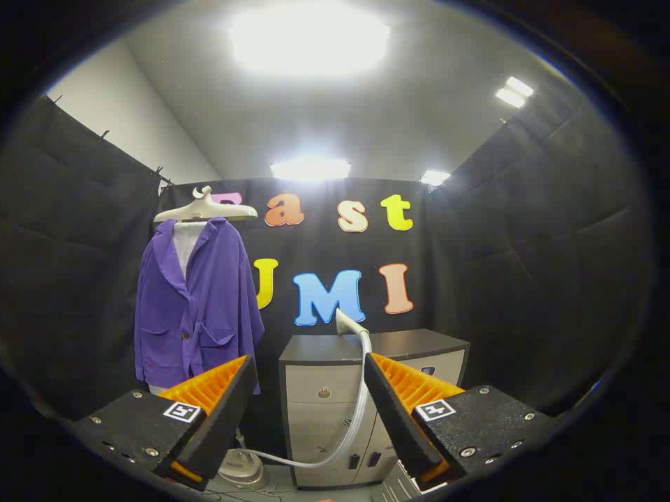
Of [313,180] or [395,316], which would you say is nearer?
[395,316]

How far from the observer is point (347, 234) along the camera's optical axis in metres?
1.276

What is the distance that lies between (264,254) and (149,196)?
91.5 centimetres

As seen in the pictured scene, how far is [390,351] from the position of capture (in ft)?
1.854

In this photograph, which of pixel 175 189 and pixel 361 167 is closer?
pixel 175 189

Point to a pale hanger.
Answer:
(204,208)

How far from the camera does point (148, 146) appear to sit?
1.383m

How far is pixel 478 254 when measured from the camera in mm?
939

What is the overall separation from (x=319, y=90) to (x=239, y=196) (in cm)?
166.6

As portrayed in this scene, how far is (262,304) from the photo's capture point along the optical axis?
1.091 meters

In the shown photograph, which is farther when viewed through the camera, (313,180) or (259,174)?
(259,174)

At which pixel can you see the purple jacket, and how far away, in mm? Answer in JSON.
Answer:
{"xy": [196, 300], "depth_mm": 508}

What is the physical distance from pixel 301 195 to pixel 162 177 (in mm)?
1053

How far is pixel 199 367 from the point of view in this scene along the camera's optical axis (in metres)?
0.426

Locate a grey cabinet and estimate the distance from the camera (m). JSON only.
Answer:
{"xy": [338, 404], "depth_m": 0.468}

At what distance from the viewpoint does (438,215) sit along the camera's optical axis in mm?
1274

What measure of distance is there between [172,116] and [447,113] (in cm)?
315.6

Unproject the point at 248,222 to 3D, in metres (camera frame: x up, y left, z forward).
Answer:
(0.191, 0.495, 1.239)

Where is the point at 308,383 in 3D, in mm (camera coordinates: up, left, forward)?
(-378, 57, 479)

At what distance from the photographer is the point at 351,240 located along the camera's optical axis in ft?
4.152
